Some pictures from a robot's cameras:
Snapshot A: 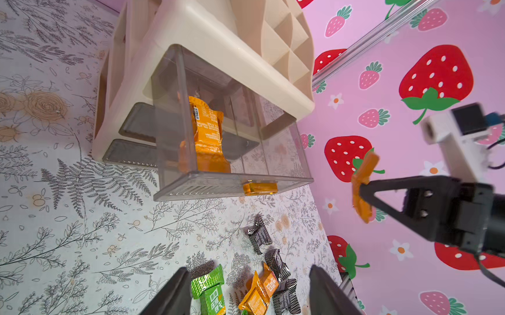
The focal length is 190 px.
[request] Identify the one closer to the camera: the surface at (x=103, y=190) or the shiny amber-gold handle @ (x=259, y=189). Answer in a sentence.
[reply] In this photo, of the surface at (x=103, y=190) and the shiny amber-gold handle @ (x=259, y=189), the one closer to the camera is the shiny amber-gold handle @ (x=259, y=189).
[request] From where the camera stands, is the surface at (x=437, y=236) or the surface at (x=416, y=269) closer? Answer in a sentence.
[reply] Between the surface at (x=437, y=236) and the surface at (x=416, y=269), the one more in the foreground is the surface at (x=437, y=236).
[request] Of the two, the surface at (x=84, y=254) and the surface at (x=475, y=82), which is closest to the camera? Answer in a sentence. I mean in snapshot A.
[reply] Between the surface at (x=475, y=82) and the surface at (x=84, y=254), the nearer to the camera turns out to be the surface at (x=84, y=254).
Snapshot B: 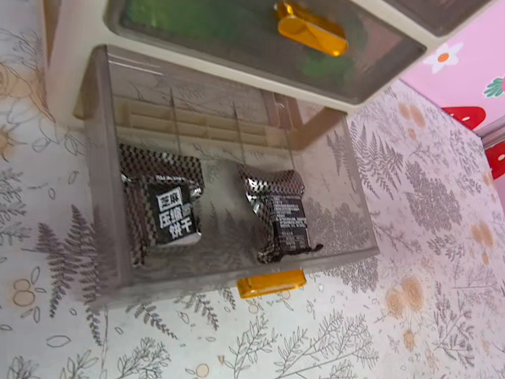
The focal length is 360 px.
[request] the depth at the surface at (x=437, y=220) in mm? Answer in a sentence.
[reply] Seen from the camera, the surface at (x=437, y=220) lies at a depth of 477 millimetres.
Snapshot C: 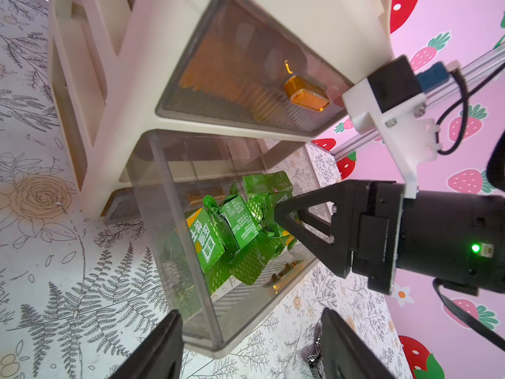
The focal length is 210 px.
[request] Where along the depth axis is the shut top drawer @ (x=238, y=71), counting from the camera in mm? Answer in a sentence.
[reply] In this image, the depth of the shut top drawer @ (x=238, y=71) is roughly 107 millimetres.
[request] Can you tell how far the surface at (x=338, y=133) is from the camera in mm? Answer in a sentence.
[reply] Seen from the camera, the surface at (x=338, y=133) lies at a depth of 718 millimetres.
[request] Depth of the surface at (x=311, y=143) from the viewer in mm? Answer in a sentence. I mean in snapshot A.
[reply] The picture puts the surface at (x=311, y=143) at a depth of 842 millimetres.
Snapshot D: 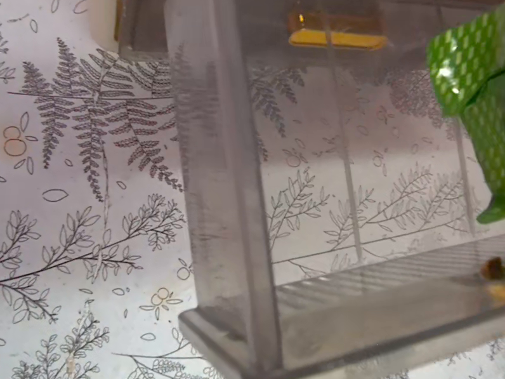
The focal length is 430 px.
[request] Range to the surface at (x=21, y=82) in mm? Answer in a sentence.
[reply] The camera sees the surface at (x=21, y=82) at a depth of 193 millimetres.
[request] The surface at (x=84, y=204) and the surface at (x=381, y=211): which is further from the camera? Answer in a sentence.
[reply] Depth comparison of the surface at (x=84, y=204) and the surface at (x=381, y=211): the farther is the surface at (x=381, y=211).
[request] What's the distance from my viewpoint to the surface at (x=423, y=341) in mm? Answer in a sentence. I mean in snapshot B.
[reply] The distance between the lens and the surface at (x=423, y=341) is 357 millimetres.
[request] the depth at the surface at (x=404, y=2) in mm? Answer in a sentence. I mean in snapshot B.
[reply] In camera coordinates, the surface at (x=404, y=2) has a depth of 192 millimetres.
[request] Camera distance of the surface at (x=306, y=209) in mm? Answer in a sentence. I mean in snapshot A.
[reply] The range from the camera to the surface at (x=306, y=209) is 641 millimetres.
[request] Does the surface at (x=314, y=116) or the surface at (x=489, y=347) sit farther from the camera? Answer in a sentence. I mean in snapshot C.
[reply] Out of the surface at (x=314, y=116) and the surface at (x=489, y=347), the one further from the camera is the surface at (x=489, y=347).
